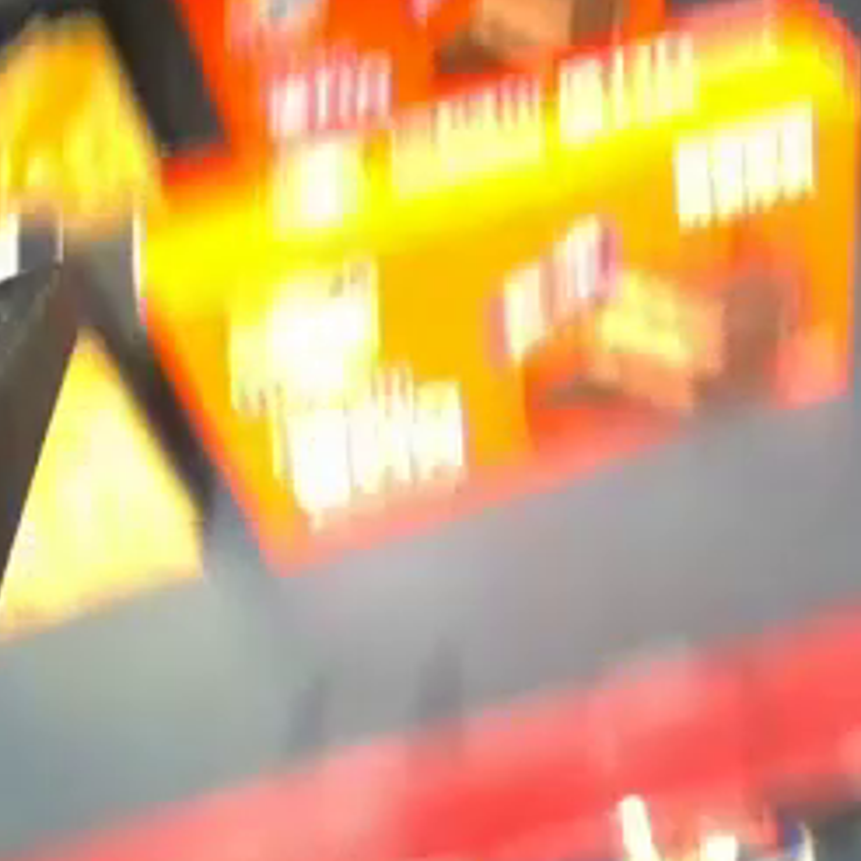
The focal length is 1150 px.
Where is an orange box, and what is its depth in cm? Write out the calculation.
Position in the image: (523, 274)
Edges: (178, 383), (860, 173)
Size in the image = sqrt((860 - 178)^2 + (383 - 173)^2) = 714 px
True size ≈ 17.5 cm
Distance = focal length * true size / size in the image = 1150 * 17.5 / 714 = 28.2 cm
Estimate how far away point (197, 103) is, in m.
0.481
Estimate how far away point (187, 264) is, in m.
0.263
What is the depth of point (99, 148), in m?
0.441
